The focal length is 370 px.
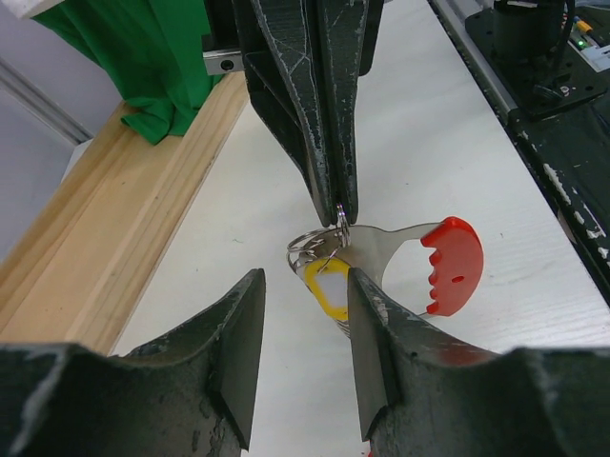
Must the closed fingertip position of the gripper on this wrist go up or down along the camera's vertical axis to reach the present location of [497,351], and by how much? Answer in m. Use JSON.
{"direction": "down", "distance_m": 0.072}

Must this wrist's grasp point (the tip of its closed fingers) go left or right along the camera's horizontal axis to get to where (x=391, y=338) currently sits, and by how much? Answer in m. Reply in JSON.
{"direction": "right", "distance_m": 0.020}

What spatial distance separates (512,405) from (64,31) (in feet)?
2.294

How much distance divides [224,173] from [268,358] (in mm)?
268

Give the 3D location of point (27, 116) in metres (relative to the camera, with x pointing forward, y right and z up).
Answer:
(0.700, -0.540, 0.212)

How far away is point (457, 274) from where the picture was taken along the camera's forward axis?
0.646ft

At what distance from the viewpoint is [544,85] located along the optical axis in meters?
0.364

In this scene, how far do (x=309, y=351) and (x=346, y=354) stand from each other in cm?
3.5

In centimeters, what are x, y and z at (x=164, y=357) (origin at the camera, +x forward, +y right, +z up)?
(6.7, -2.6, -2.3)

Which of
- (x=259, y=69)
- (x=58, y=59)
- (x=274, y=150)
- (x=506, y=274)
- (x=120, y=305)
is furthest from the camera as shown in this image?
(x=58, y=59)

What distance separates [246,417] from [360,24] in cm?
12.4

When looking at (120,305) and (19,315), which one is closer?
(120,305)

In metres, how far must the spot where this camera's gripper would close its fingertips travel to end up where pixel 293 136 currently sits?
0.058

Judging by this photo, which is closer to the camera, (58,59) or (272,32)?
(272,32)

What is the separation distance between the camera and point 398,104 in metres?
0.448

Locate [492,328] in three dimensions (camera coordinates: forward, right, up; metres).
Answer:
(0.280, 0.138, -0.077)

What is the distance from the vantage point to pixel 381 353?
7.8 centimetres

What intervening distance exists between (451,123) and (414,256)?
6.49 inches

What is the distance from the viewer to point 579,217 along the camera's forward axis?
0.971 feet

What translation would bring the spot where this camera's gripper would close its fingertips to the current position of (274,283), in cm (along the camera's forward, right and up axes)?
(23.0, -3.4, -3.7)

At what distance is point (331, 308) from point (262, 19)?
0.424 ft

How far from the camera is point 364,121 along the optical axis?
1.493 ft

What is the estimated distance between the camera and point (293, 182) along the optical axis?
447 millimetres

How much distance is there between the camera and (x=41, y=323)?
48.2 centimetres

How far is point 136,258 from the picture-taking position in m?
0.435

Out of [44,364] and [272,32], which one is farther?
[272,32]

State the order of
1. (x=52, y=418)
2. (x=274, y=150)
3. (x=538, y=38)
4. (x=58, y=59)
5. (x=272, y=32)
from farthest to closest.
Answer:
(x=58, y=59)
(x=274, y=150)
(x=538, y=38)
(x=272, y=32)
(x=52, y=418)
